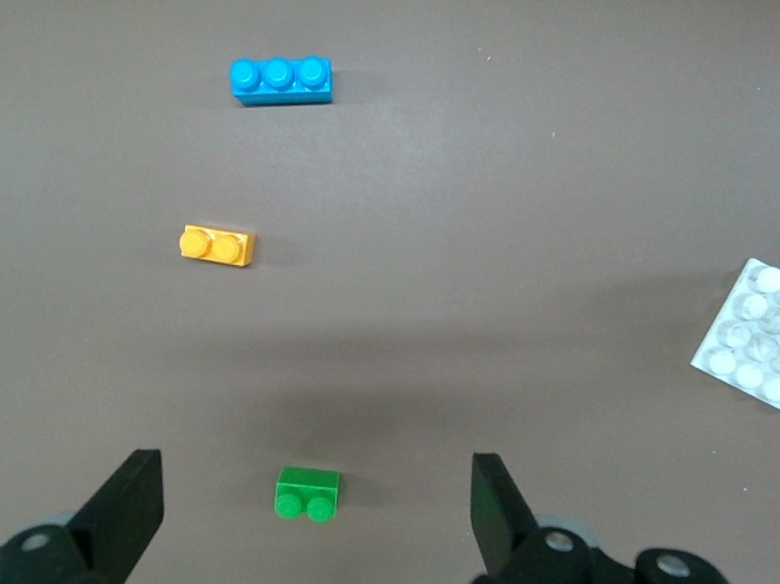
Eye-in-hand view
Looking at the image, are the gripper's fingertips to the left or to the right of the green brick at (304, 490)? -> right
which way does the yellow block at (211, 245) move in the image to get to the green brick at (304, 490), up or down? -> down
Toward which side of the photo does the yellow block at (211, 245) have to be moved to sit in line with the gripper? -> right
